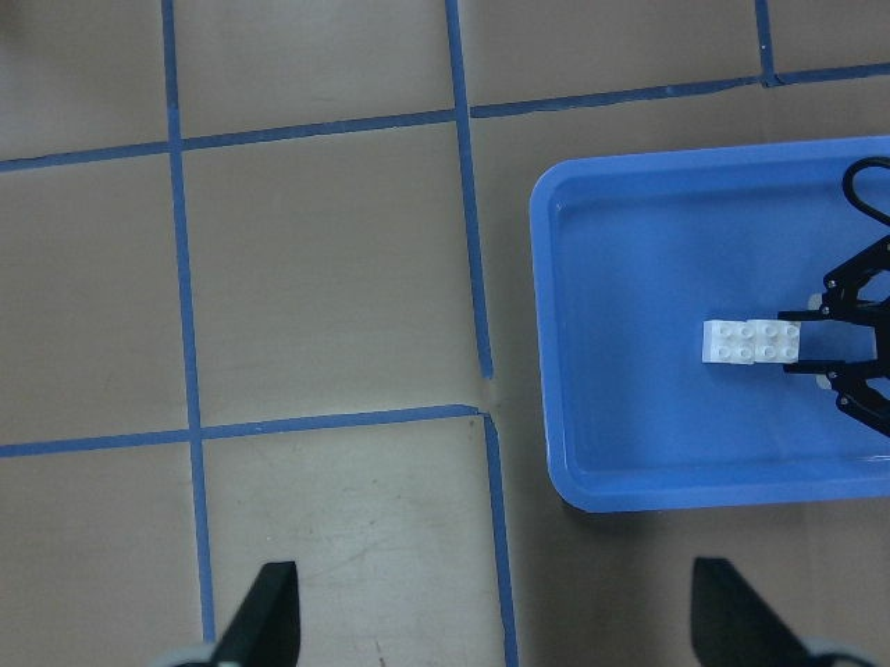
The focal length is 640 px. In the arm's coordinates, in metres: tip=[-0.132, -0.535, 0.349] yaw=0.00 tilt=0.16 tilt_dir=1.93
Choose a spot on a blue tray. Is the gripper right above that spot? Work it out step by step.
Blue tray: at (657, 243)
Where the gripper would land: (490, 427)
Offset right in the picture ≈ 0.133 m
Offset up in the picture ≈ 0.146 m
Picture right, in the arm's axes = (cos(yaw), sin(yaw)) = (cos(0.00), sin(0.00)) = (1.000, 0.000)
Picture up, in the arm's axes = (-sin(yaw), cos(yaw)) = (0.000, 1.000)
Move = offset right × picture right + offset up × picture up = 0.133 × (1.000, 0.000) + 0.146 × (0.000, 1.000) = (0.133, 0.146) m
Target = tip + move = (-0.132, -0.535) + (0.133, 0.146) = (0.001, -0.389) m
Distance to move = √(0.133² + 0.146²) = 0.197 m
Lined up (within 0.02 m)? 0.197 ≥ 0.02, so no
